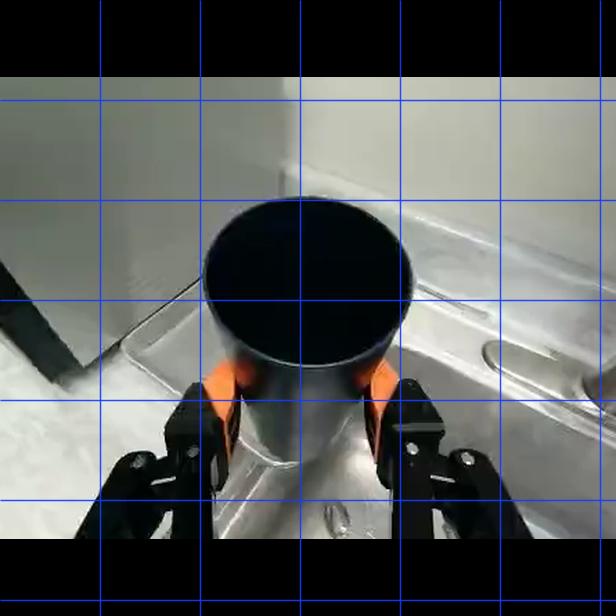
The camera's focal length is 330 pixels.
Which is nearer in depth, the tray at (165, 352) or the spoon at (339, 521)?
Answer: tray
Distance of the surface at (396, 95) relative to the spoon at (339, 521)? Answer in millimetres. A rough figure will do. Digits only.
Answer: 556
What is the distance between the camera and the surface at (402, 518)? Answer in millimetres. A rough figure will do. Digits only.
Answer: 101
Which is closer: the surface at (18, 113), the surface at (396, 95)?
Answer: surface at (18, 113)
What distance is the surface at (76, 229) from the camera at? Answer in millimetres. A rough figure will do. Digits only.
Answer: 261
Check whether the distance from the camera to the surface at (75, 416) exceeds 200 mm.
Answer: Yes.
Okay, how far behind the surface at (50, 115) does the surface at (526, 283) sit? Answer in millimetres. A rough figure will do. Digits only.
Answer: 219
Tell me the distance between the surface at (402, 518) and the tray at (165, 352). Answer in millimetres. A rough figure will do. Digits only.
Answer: 340
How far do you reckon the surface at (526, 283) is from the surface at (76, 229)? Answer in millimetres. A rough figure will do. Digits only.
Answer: 496
